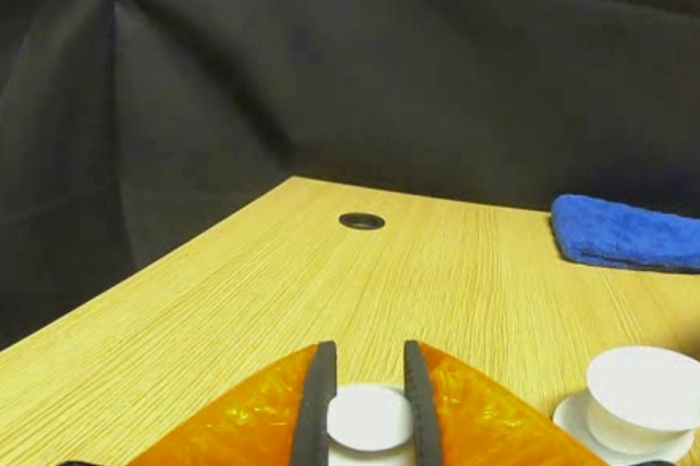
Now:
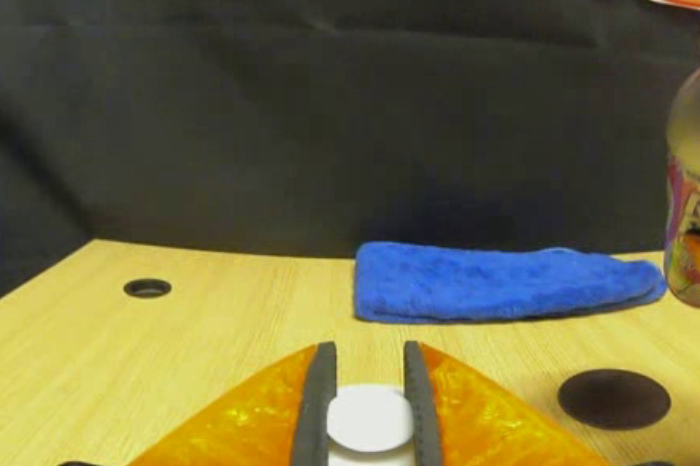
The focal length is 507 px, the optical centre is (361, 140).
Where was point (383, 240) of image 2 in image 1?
[578, 193]
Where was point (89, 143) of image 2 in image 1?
[309, 83]
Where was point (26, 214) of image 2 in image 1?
[230, 148]
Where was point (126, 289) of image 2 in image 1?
[341, 221]
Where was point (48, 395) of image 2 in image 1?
[296, 311]
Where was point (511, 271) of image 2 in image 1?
[693, 231]
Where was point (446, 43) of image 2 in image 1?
[656, 17]
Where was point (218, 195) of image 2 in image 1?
[433, 141]
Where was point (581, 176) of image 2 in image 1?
out of view
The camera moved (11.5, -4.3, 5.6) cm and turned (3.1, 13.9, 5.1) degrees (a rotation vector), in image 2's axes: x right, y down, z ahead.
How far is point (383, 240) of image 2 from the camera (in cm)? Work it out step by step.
In image 1: (578, 193)
Lens distortion: too large to triangulate
Depth ≈ 64.5 cm
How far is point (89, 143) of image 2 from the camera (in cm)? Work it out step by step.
In image 1: (309, 83)
Lens distortion: too large to triangulate
Depth ≈ 60.2 cm
